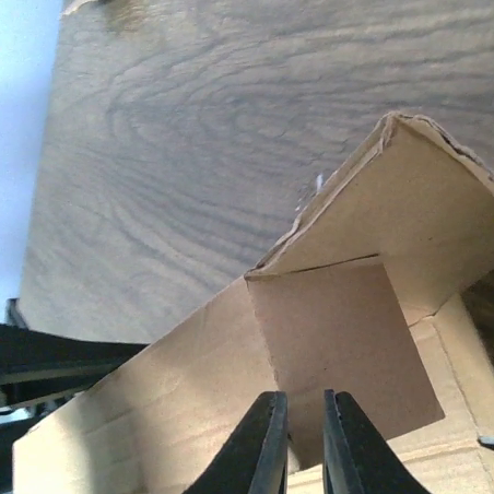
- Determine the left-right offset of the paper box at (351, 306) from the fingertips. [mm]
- Right 12mm
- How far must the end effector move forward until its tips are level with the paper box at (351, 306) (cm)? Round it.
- Roughly 2cm
